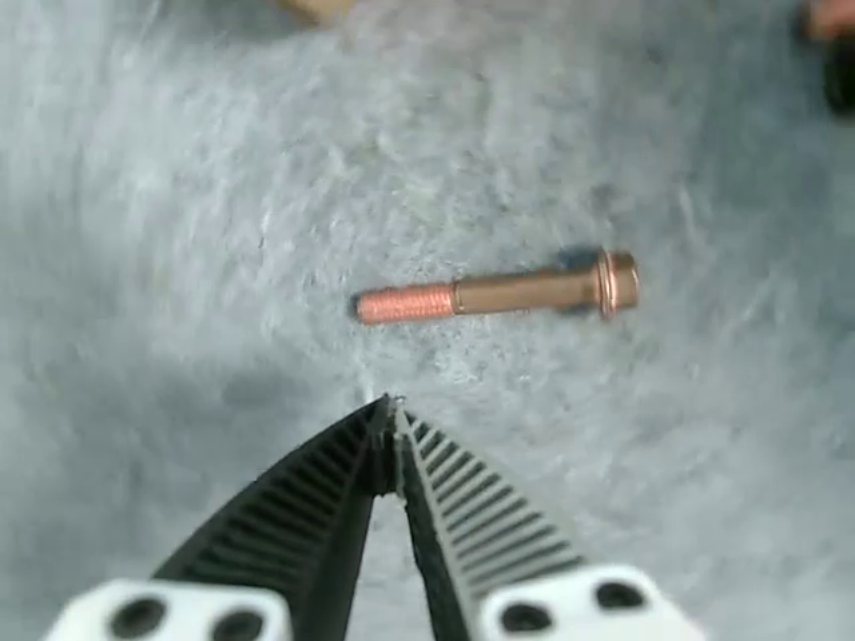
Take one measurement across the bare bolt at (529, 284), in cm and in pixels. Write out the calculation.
Real size ≈ 7.6 cm
Edges: (362, 291), (639, 280)
Size in pixels = √((639 − 362)² + (291 − 280)²) = 277 px
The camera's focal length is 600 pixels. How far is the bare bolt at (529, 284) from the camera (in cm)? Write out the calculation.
Distance from the camera = focal length × real size ÷ size in pixels = 600 × 7.6 ÷ 277 = 16.5 cm
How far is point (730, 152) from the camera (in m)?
0.150
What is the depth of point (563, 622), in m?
0.070
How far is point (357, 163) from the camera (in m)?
0.166
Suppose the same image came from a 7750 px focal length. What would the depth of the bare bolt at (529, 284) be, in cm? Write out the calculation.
Distance from the camera = focal length × real size ÷ size in pixels = 7750 × 7.6 ÷ 277 = 212.6 cm
